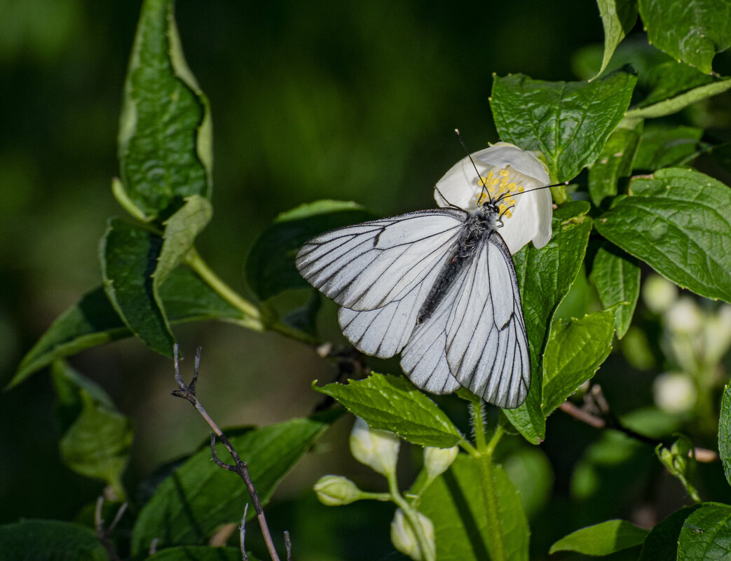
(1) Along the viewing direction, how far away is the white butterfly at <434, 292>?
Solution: About 18.9 cm.
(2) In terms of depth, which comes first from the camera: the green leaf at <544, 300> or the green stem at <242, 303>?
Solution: The green leaf.
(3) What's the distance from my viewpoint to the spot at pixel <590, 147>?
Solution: About 17.3 cm.
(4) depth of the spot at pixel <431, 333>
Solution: About 18.5 cm.
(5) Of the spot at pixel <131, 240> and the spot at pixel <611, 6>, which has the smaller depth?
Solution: The spot at pixel <611, 6>.
